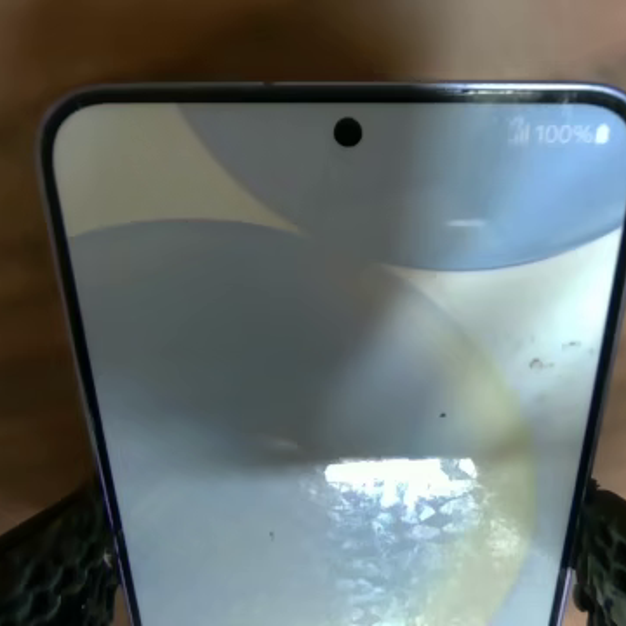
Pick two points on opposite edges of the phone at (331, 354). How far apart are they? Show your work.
Physical span ≈ 7.4 cm
Endpoints: (75, 354), (612, 354)
Span in the image = 612 - 75 = 537 px
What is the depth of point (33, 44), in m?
0.069
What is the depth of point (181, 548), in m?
0.087
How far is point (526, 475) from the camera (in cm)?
8.6
